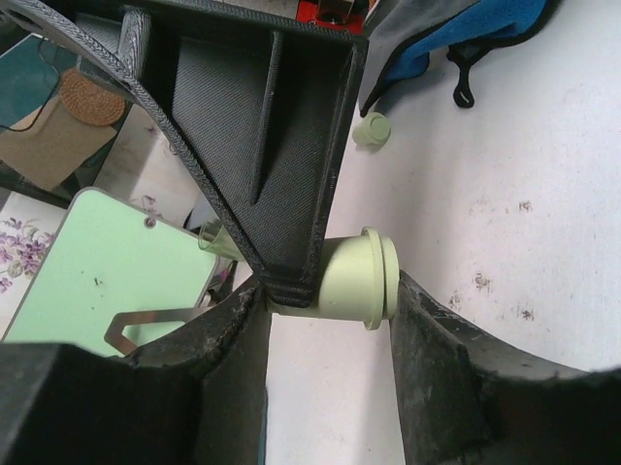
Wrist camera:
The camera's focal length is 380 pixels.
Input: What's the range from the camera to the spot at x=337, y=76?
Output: Approx. 0.113 m.
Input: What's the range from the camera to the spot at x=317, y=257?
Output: Approx. 0.119 m.
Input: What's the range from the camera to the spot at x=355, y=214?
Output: Approx. 0.437 m.
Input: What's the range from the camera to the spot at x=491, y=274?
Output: Approx. 0.280 m.
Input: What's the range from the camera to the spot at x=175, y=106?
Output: Approx. 0.112 m.
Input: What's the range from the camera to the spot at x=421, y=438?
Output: Approx. 0.094 m.
